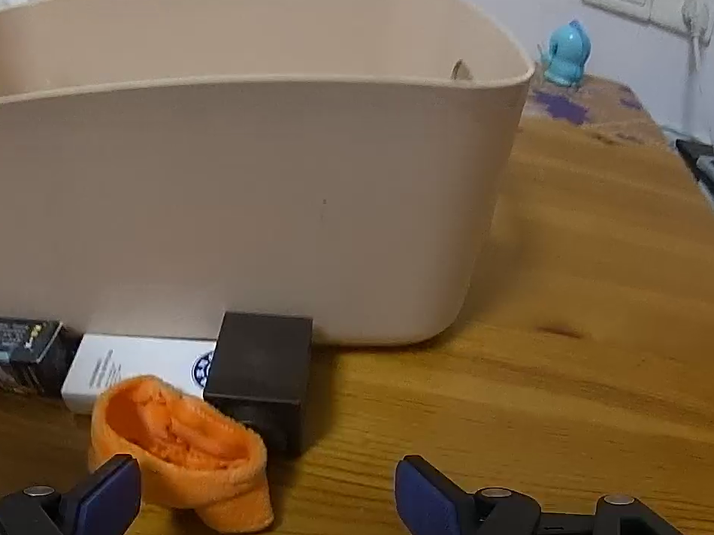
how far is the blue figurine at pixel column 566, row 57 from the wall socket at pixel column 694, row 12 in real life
19.9 cm
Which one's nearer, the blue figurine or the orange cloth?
The orange cloth
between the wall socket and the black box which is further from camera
The wall socket
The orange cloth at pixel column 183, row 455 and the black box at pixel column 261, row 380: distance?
3.5 cm
